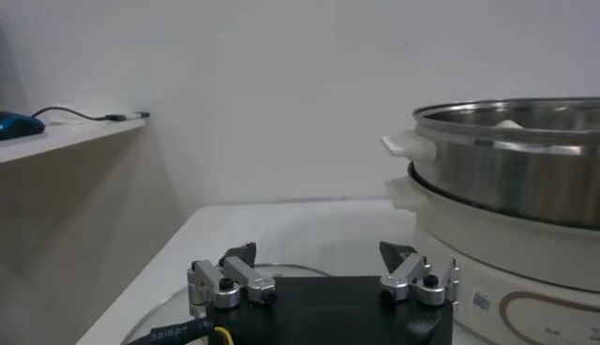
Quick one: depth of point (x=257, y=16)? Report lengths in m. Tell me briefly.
0.591 m, roughly.
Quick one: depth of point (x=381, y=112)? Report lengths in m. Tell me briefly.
0.631 m, roughly.
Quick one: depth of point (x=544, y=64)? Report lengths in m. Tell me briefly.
0.587 m, roughly.
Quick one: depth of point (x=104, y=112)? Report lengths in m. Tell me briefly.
0.662 m, roughly.
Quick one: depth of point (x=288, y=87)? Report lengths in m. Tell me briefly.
0.627 m, roughly.
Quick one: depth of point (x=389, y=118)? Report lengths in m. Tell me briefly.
0.634 m, roughly.
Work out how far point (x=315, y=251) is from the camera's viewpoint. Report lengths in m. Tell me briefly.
Roughly 0.491 m from the viewpoint.
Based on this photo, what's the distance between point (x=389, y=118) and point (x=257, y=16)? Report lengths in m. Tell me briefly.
Looks like 0.330 m.
